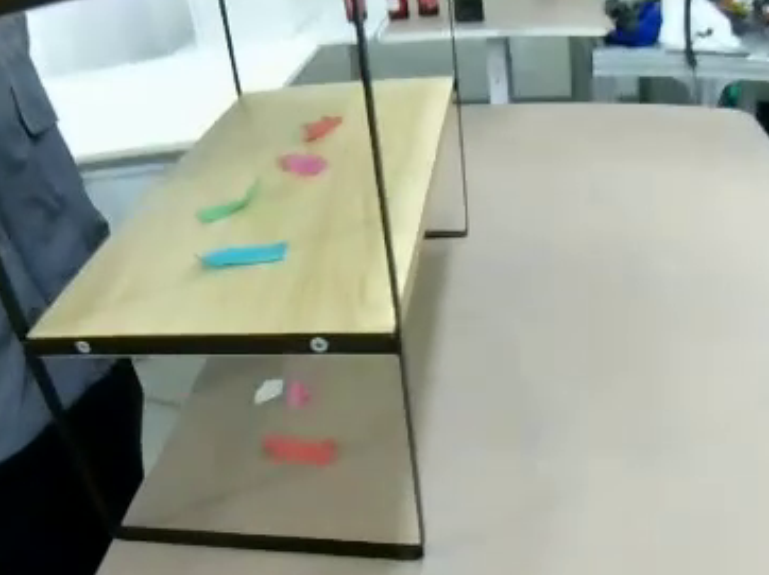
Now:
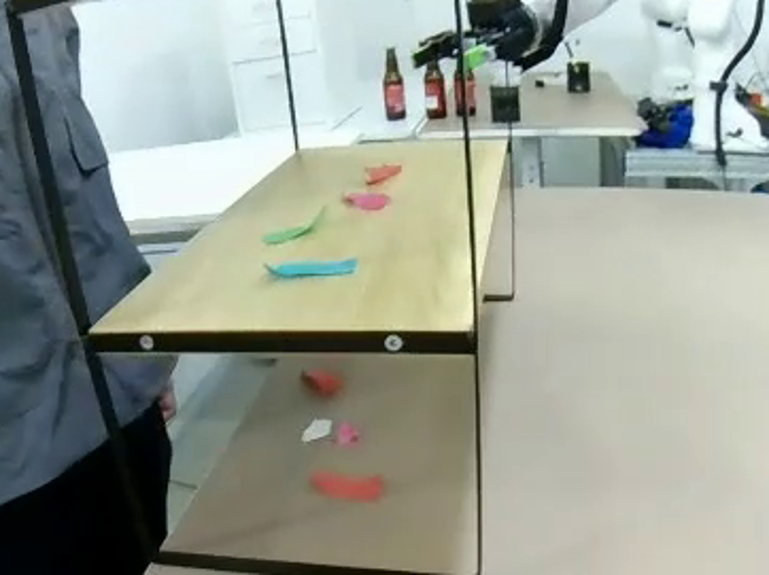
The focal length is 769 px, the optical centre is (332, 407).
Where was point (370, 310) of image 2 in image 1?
[297, 308]
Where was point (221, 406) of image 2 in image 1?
hidden
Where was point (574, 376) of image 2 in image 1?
[525, 322]
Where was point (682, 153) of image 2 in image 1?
[652, 53]
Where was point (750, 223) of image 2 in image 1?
[714, 142]
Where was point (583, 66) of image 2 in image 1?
out of view
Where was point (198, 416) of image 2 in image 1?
hidden
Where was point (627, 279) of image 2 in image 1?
[584, 209]
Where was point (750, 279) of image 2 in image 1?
[711, 207]
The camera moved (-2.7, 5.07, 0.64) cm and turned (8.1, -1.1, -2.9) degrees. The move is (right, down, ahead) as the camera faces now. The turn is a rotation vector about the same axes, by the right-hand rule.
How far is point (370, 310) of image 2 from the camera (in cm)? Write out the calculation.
In image 1: (297, 308)
Lens distortion: small
Corrected for the turn = (297, 308) rotated by (-8.1, 1.1, 2.9) degrees = (314, 416)
Parallax in y = 416 - 310 = 106 px
Pixels from centre = 416 - 407 = 9 px
Depth = (focal length · move down - pixels from centre · move ahead) / parallax = (769 · 5.07 - 9 · 0.64) / 106 = (3898.83 - 5.76) / 106 = 3893.07 / 106 = 36.7 cm
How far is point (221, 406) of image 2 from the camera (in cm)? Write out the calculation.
In image 1: hidden, so can't triangulate
Estimated depth ≈ 218.9 cm
